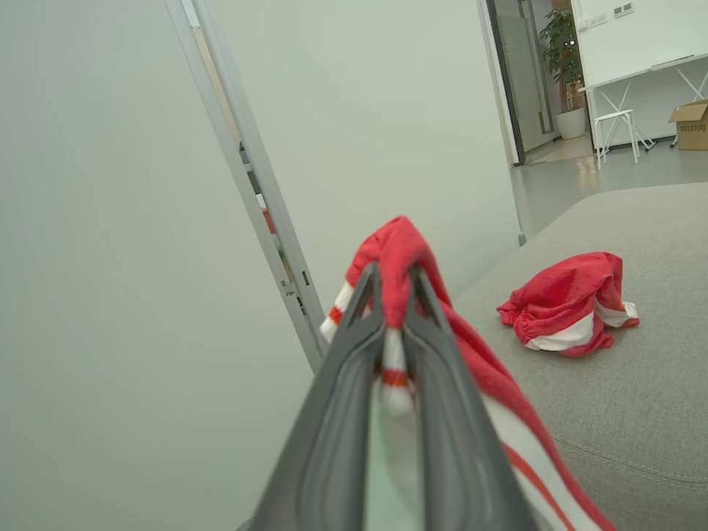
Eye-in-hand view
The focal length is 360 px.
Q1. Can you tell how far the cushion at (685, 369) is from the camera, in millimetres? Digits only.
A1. 399

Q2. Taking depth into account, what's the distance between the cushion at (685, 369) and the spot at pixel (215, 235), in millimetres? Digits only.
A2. 761

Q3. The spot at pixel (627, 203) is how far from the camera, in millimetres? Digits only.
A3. 944

